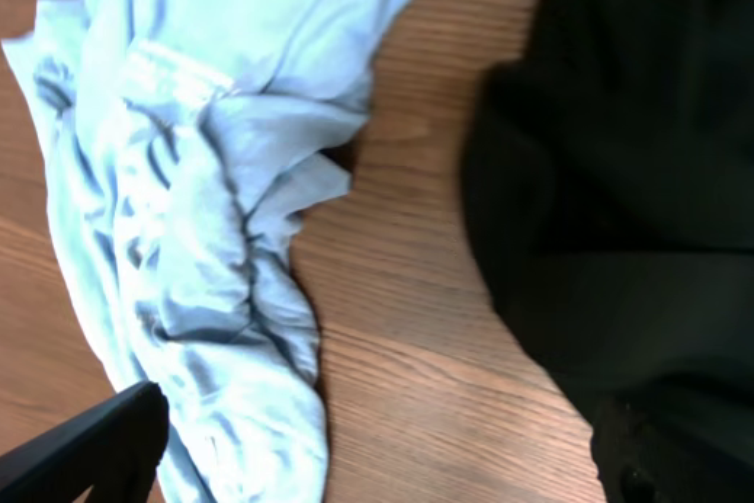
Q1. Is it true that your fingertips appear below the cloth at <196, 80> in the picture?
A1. yes

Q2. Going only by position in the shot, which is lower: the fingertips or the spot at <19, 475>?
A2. the spot at <19, 475>

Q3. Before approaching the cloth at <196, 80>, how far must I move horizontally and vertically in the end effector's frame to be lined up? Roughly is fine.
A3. 9 cm left / 4 cm up

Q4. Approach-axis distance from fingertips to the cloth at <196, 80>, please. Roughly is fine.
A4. 17 cm

